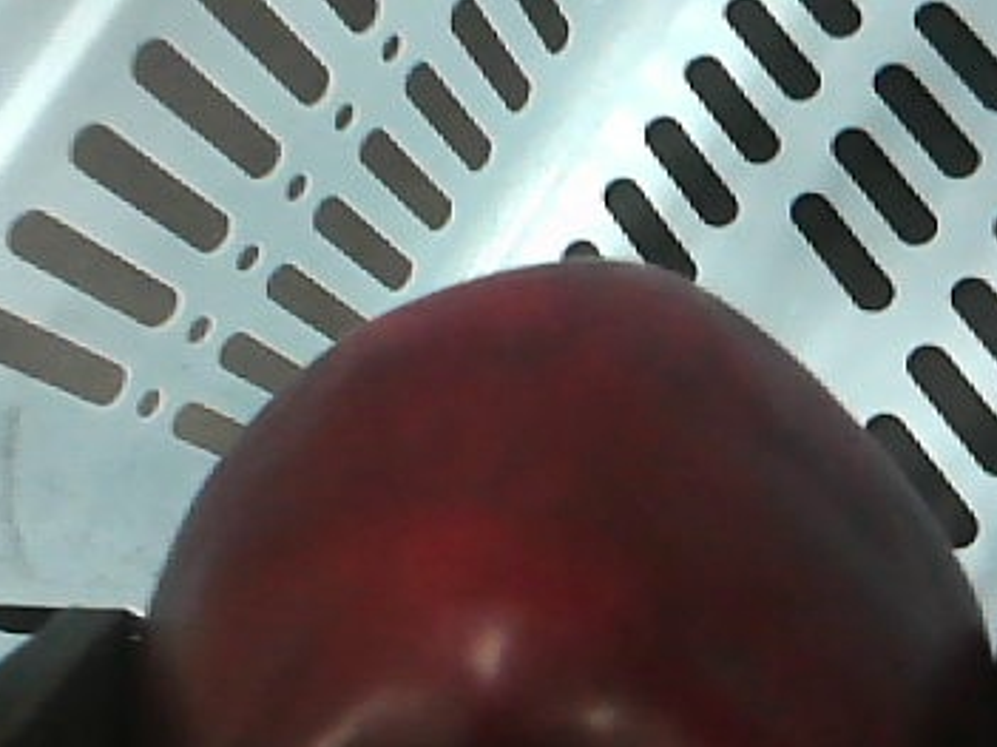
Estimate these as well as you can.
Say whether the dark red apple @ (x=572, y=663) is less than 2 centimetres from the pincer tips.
no
